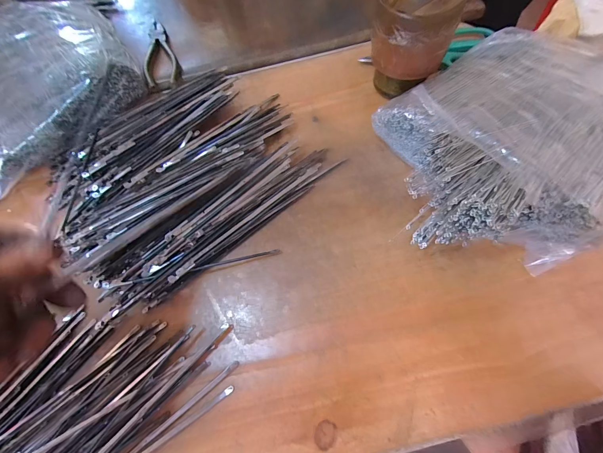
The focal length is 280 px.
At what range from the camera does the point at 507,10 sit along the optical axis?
619 mm

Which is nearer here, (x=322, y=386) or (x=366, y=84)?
(x=322, y=386)

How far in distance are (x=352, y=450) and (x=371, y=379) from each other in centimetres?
5.5

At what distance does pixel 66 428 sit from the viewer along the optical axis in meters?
0.244

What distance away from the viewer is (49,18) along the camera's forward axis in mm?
393

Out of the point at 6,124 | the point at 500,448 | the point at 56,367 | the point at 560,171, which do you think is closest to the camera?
the point at 560,171

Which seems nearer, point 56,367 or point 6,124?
point 56,367

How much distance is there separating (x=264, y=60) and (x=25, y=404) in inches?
18.57

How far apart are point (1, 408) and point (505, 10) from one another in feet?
3.356

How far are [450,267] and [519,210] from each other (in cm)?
8.3

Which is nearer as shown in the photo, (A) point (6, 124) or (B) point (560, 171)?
(B) point (560, 171)

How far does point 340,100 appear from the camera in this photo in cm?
37.8

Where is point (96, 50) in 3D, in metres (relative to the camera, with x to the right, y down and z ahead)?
(-0.257, -0.220, 0.355)

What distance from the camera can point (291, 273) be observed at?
28.8 centimetres

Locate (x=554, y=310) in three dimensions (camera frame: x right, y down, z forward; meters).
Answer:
(0.227, 0.075, 0.254)

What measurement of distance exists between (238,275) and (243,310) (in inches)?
1.42

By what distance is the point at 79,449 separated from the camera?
9.19 inches

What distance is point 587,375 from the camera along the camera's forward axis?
232mm

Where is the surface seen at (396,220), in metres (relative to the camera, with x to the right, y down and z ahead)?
(0.099, -0.006, 0.295)

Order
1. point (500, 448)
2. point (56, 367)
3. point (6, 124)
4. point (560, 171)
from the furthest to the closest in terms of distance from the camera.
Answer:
point (500, 448) → point (6, 124) → point (56, 367) → point (560, 171)

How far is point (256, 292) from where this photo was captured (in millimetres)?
284

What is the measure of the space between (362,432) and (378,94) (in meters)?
0.372

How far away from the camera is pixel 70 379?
0.868 ft
